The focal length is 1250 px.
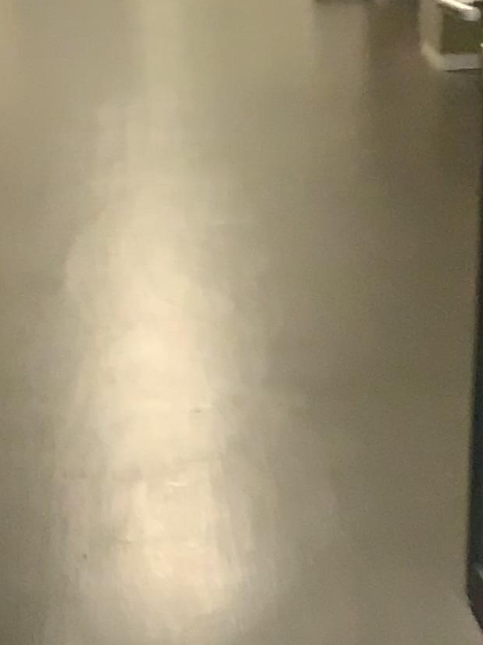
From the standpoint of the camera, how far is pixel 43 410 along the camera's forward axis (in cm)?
296

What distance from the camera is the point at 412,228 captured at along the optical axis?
3.99 meters

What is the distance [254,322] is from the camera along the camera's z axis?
3.36 m

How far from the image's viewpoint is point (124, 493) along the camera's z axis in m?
2.61

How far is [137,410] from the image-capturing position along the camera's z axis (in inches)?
116

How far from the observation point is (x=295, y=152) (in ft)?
15.7

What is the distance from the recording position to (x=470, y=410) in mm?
2011

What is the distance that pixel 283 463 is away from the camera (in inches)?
106

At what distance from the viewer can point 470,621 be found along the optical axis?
2140 millimetres
